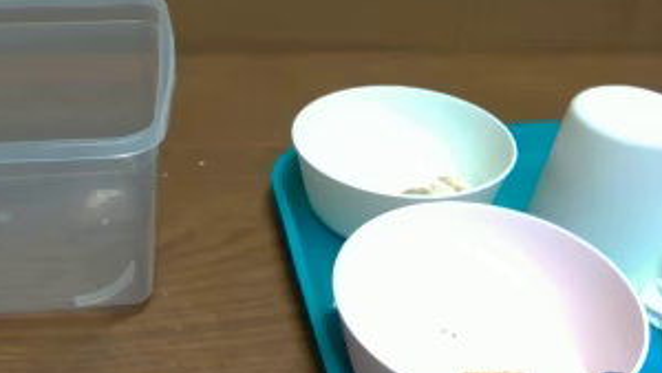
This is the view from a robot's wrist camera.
**Question:** From this vantage point, how far off is the surface at 532,146?
**Answer:** Maybe 496 millimetres.

**Question:** What's the depth of the surface at 563,76 in this frame?
**Answer:** I'd say 613 millimetres.

**Question:** I'd like the distance from the camera to the surface at 223,329.
**Answer:** The camera is 335 millimetres from the surface at 223,329.

**Question:** Which of the surface at 301,29 and the surface at 296,224 is at the greater distance from the camera?
**Answer:** The surface at 301,29 is the more distant one.

**Question:** How far away from the viewer does the surface at 301,43 sit?
**Answer:** It's 616 millimetres away.

**Question:** distance camera the surface at 82,3
**Answer:** 401 millimetres from the camera.

**Question:** Distance, the surface at 223,329 to the surface at 82,3?
**Answer:** roughly 208 millimetres

